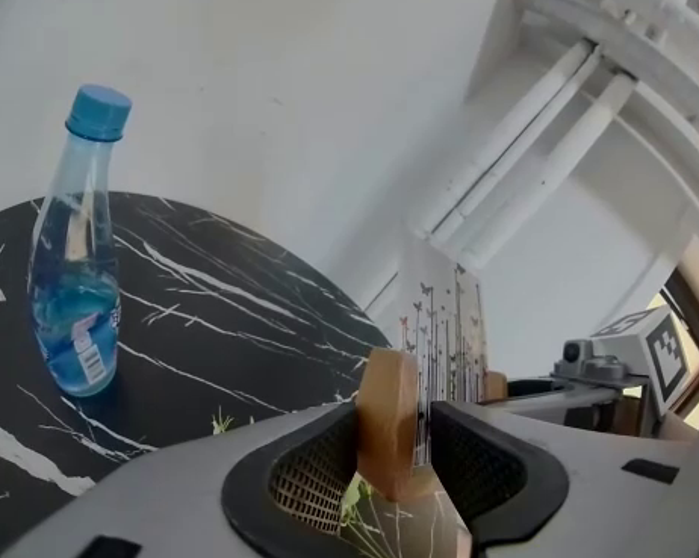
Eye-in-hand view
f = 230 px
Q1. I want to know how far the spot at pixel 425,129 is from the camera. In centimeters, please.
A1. 76.7 centimeters.

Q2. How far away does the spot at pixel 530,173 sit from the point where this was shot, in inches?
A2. 20.2 inches.

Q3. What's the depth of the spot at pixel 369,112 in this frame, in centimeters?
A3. 58.1 centimeters.

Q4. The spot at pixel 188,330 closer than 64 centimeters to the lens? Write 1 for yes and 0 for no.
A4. 1

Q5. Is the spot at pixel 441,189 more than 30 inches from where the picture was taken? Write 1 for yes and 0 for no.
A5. 0

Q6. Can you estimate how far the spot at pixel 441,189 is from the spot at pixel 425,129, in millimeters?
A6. 330 millimeters.

